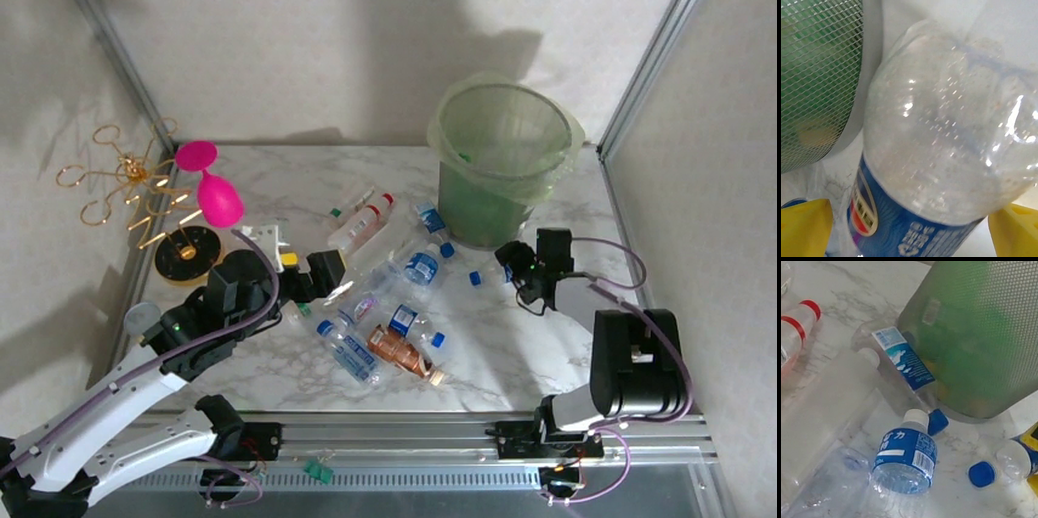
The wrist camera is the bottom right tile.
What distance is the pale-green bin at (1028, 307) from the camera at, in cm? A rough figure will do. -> Approximately 38 cm
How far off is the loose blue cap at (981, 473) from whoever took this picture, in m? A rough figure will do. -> Approximately 0.48 m
